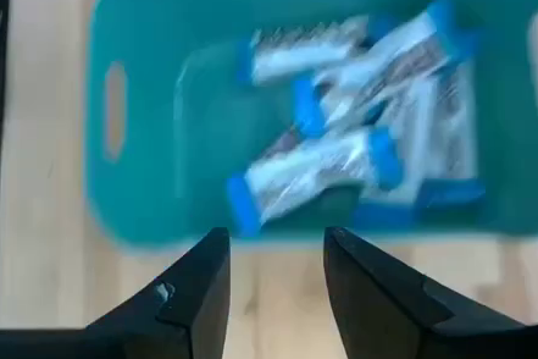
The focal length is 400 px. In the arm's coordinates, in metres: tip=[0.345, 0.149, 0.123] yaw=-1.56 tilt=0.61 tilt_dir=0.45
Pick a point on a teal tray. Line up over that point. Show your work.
Teal tray: pixel (209, 128)
Spot straight below the gripper: (330, 252)
Gap right in the picture ≈ -0.071 m
Gap up in the picture ≈ 0.076 m
Picture right, in the arm's axes = (cos(yaw), sin(yaw)) = (cos(-1.56), sin(-1.56)) = (0.011, -1.000)
Picture up, in the arm's axes = (-sin(yaw), cos(yaw)) = (1.000, 0.011)
Move = gap right × picture right + gap up × picture up = -0.071 × (0.011, -1.000) + 0.076 × (1.000, 0.011) = (0.075, 0.072) m
New position = tip + move = (0.345, 0.149) + (0.075, 0.072) = (0.420, 0.221) m
Distance to move = √(0.075² + 0.072²) = 0.104 m
Lined up already (within 0.02 m)? 0.104 ≥ 0.02, so no
